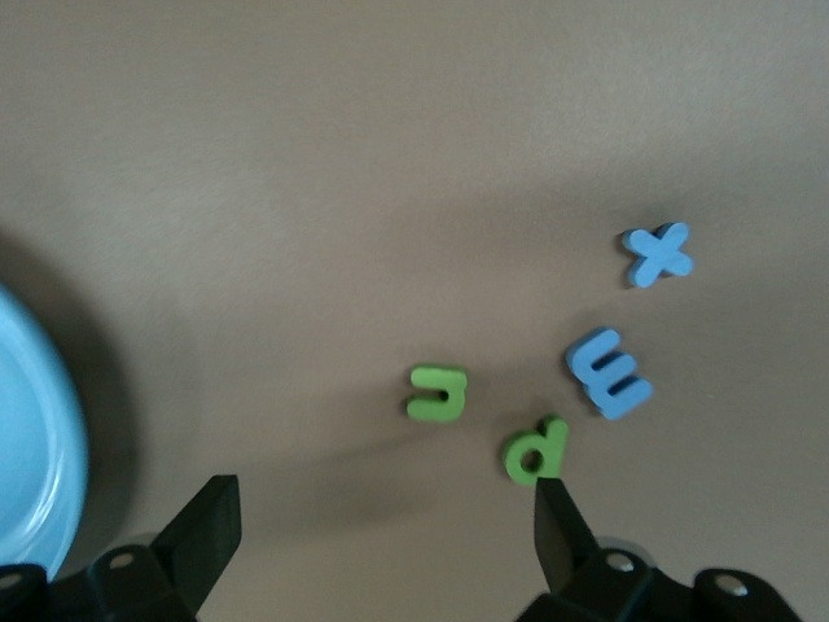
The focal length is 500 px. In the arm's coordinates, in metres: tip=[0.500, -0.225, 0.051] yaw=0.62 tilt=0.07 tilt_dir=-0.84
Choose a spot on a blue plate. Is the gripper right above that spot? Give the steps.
Blue plate: pixel (44, 459)
Where the gripper would land: (394, 433)
Offset right in the picture ≈ -0.153 m
Offset up in the picture ≈ -0.005 m
Picture right, in the arm's axes = (cos(yaw), sin(yaw)) = (cos(0.62), sin(0.62)) = (0.814, 0.581)
Picture up, in the arm's axes = (-sin(yaw), cos(yaw)) = (-0.581, 0.814)
Move = offset right × picture right + offset up × picture up = -0.153 × (0.814, 0.581) + (-0.005) × (-0.581, 0.814) = (-0.122, -0.093) m
Goal = tip + move = (0.500, -0.225) + (-0.122, -0.093) = (0.378, -0.318) m
Length of the move = √((-0.122)² + (-0.093)²) = 0.153 m
Lined up (within 0.02 m)? 0.153 ≥ 0.02, so no
